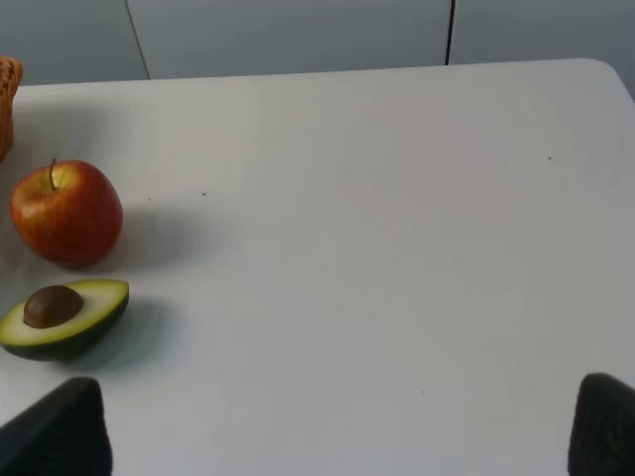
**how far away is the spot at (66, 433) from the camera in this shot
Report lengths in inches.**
4.2 in

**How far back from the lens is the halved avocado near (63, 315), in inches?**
16.7 in

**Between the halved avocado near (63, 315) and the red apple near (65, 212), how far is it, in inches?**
3.3 in

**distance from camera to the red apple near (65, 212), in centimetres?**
46.3 cm

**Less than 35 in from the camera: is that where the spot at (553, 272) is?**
yes

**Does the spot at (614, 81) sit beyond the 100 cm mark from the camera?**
no

